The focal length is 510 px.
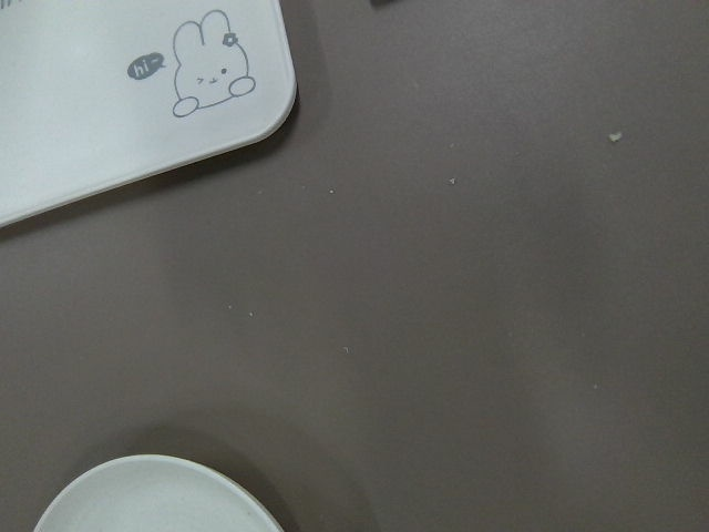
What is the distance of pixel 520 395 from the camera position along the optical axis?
273 mm

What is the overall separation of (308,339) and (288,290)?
0.032 meters

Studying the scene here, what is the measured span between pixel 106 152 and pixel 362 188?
0.182 meters

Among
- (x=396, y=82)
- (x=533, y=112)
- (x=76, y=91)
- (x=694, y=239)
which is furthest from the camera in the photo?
(x=76, y=91)

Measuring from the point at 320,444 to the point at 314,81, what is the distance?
219 millimetres

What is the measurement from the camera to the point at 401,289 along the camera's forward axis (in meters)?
0.293

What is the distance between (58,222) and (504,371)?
0.312m

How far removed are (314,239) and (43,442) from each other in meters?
0.235

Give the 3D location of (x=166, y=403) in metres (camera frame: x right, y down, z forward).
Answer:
(-0.120, 0.089, 0.326)

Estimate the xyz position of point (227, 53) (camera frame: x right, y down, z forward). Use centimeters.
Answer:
(-8.3, -13.6, 33.0)

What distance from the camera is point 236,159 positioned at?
0.325 metres

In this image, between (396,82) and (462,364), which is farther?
(396,82)

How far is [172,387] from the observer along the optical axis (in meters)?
0.326

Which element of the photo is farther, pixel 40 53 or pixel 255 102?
pixel 40 53

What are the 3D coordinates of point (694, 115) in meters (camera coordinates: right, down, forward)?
(0.173, -0.076, 0.261)

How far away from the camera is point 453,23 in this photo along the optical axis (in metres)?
0.296

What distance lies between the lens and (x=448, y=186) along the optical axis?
0.290m

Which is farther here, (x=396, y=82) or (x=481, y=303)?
(x=396, y=82)

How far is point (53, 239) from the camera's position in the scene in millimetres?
357

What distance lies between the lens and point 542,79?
28.1cm

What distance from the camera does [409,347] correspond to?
0.950 ft

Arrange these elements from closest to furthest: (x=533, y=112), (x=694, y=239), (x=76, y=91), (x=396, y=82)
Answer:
(x=694, y=239), (x=533, y=112), (x=396, y=82), (x=76, y=91)

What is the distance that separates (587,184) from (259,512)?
0.247 metres
